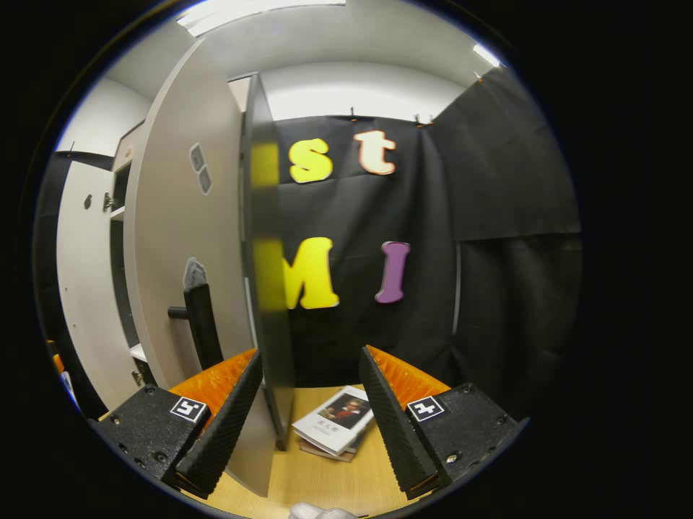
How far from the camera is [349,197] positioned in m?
0.913

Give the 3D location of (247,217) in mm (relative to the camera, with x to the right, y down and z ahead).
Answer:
(-154, -80, 317)

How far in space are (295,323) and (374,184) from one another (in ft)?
2.572

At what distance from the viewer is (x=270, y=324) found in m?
0.396

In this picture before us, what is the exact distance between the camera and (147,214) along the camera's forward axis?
0.313 ft

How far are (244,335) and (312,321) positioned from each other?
0.643 m

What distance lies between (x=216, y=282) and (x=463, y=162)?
3.763ft

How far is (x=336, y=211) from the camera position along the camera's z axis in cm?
90.7

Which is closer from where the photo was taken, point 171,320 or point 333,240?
point 171,320

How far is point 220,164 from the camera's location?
22.6cm

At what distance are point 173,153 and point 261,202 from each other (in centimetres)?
28.4

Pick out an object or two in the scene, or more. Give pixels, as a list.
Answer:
- black handle (201, 317)

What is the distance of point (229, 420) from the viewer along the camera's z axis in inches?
2.29

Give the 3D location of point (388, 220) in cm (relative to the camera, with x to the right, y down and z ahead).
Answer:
(19.3, -19.9, 95.1)

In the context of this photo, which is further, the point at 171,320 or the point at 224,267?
the point at 224,267

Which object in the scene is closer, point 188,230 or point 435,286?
point 188,230

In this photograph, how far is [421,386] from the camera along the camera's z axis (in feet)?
0.293

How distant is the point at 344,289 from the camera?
928 millimetres
